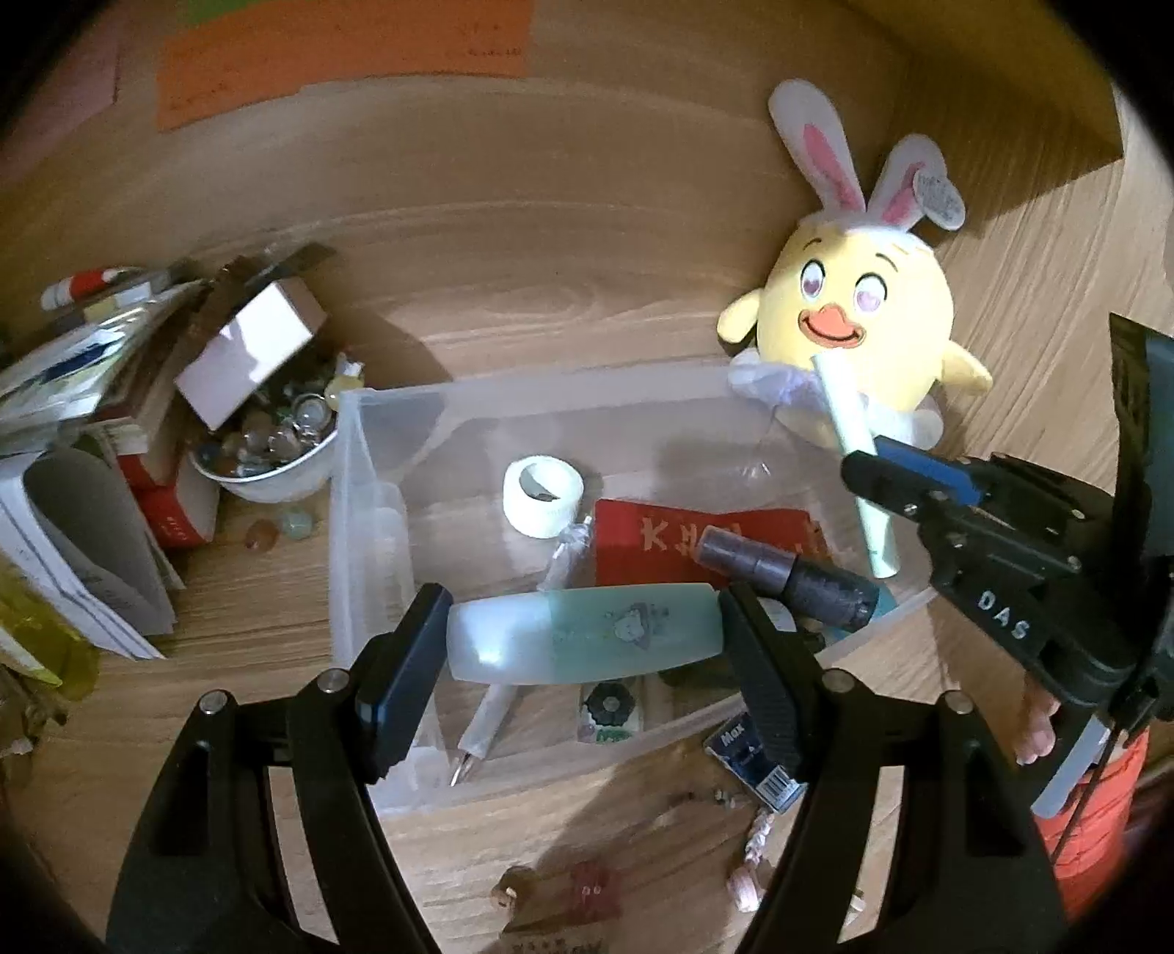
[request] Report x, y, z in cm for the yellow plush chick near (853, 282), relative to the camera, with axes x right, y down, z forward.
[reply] (17.2, -12.4, 23.5)
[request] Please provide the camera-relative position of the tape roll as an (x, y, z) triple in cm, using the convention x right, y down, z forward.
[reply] (-2.1, 0.6, 22.8)
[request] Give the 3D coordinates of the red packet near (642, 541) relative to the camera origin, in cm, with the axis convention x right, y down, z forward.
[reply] (2.7, 3.2, 21.2)
